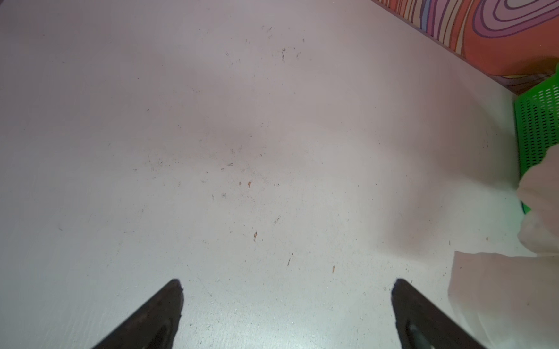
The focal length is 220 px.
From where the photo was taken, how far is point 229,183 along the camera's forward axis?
0.280m

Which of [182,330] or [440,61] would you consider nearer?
[182,330]

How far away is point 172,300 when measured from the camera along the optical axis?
8.9 centimetres

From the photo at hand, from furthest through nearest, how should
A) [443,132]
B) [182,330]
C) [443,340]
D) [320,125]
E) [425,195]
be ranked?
1. [443,132]
2. [425,195]
3. [320,125]
4. [182,330]
5. [443,340]

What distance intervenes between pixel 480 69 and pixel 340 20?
0.445 meters

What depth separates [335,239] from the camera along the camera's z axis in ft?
1.027

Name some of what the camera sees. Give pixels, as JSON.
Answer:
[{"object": "green mesh basket", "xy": [541, 122]}]

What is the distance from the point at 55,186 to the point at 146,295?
14.0cm

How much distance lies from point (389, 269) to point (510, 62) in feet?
1.957

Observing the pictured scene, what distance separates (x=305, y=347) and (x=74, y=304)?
255 millimetres

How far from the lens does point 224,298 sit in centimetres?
25.8

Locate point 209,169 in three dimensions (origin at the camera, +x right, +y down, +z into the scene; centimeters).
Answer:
(-8.8, -0.7, 27.6)

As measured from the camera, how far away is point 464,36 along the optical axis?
483 millimetres

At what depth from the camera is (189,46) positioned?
0.294 m

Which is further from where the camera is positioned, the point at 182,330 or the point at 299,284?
the point at 299,284

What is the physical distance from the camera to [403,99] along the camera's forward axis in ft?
1.332

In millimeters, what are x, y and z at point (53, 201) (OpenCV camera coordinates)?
(-227, 25, 226)

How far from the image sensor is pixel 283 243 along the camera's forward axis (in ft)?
0.947
